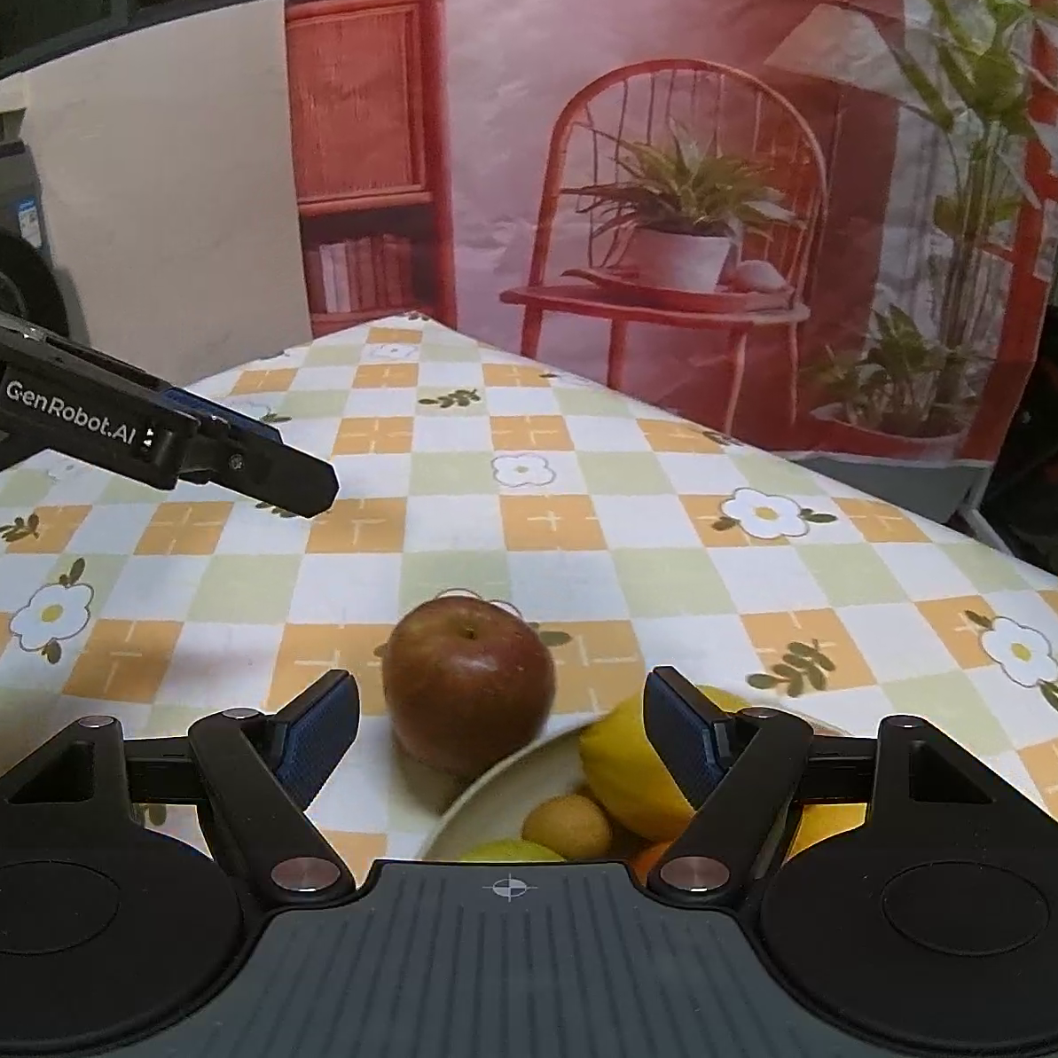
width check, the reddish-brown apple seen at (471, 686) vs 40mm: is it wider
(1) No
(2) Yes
(2) Yes
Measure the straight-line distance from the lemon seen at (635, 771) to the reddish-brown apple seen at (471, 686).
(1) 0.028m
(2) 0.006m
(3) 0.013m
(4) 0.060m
(4) 0.060m
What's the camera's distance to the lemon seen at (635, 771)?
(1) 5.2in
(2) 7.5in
(2) 7.5in
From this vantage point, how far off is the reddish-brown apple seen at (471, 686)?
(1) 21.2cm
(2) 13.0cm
(1) 21.2cm
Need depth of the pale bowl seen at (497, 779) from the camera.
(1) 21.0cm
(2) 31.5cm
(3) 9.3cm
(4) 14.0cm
(1) 21.0cm
